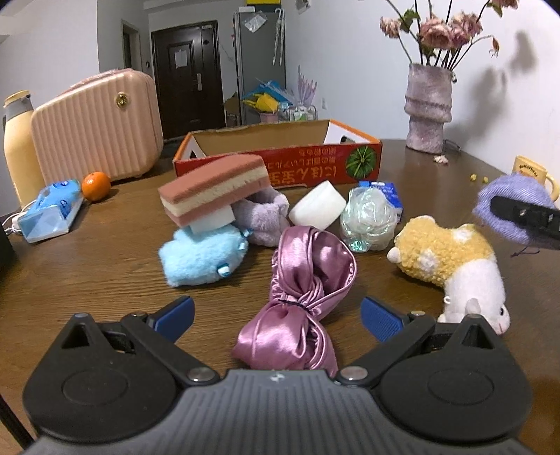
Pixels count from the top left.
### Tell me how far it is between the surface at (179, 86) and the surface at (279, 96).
That's roughly 275.0 centimeters.

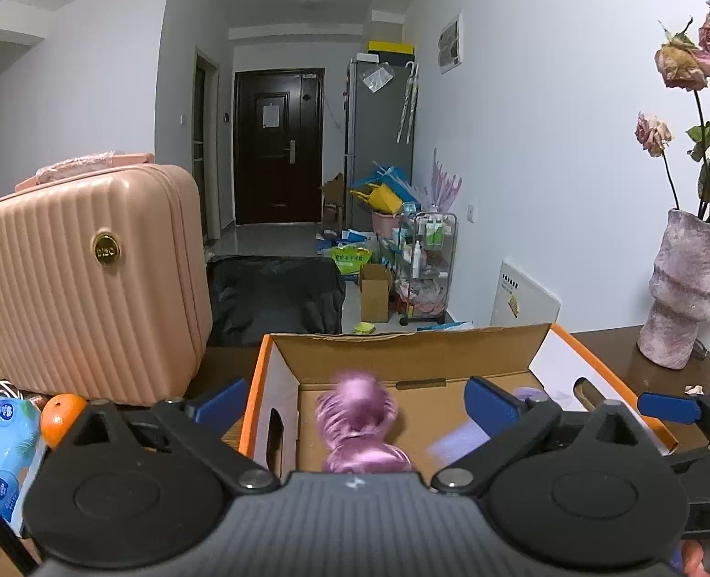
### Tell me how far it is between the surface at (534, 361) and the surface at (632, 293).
That's roughly 58.1 centimeters.

